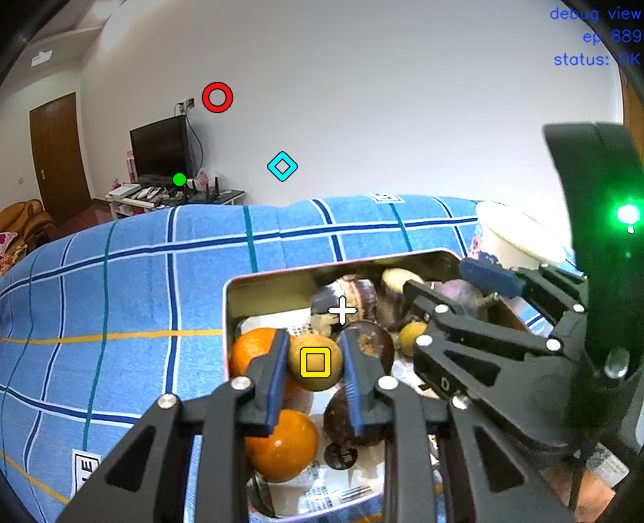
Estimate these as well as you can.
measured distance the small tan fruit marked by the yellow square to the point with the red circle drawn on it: 161 centimeters
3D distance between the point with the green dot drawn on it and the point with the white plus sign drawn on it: 167 centimeters
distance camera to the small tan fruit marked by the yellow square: 10 centimeters
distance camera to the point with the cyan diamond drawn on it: 122 centimeters
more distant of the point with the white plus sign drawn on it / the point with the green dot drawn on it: The point with the green dot drawn on it
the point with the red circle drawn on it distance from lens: 111 centimeters
